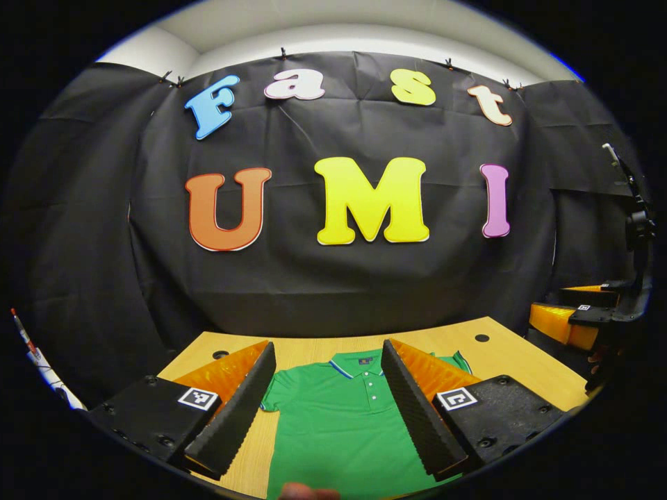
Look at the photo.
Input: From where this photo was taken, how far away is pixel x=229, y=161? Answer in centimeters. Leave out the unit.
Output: 61.9
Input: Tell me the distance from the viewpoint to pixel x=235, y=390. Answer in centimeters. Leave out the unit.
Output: 7.6
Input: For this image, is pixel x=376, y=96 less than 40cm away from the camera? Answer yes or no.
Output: No
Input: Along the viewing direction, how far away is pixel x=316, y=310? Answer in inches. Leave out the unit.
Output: 25.5
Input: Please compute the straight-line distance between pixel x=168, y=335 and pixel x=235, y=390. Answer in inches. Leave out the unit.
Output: 32.8
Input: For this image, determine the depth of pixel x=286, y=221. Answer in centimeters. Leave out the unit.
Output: 62.9
